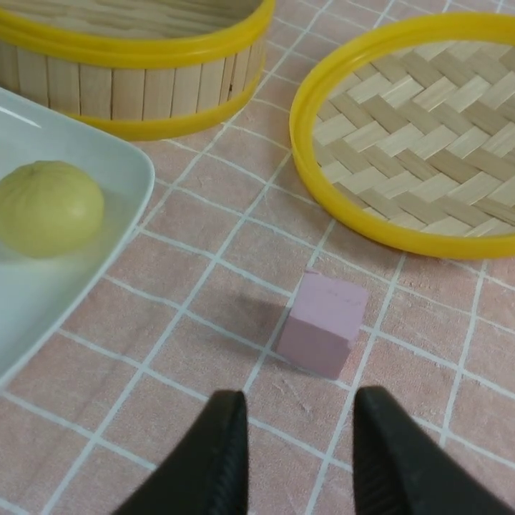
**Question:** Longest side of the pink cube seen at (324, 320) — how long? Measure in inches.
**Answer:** about 1.9 inches

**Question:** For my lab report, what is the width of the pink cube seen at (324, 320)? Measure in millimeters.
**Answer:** about 33 millimeters

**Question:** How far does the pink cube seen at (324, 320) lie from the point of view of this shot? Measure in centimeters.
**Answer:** about 30.7 centimeters

